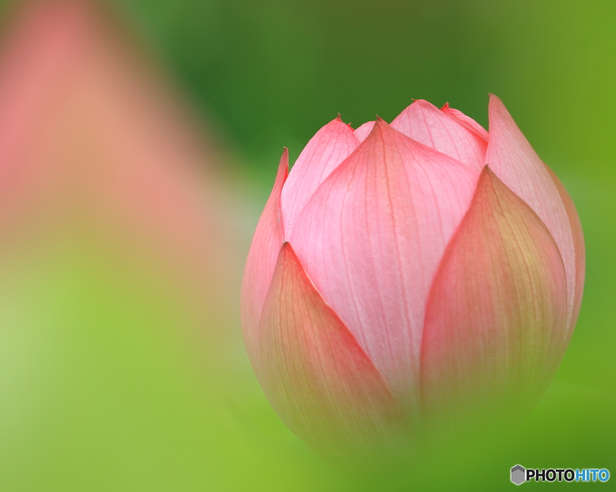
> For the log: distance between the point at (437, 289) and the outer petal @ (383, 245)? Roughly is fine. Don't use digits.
eighteen millimetres
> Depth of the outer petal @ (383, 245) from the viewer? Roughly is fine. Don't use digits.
one hundred eighty-three millimetres
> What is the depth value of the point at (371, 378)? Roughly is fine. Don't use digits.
one hundred eighty-one millimetres
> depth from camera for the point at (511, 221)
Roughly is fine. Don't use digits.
one hundred eighty-one millimetres
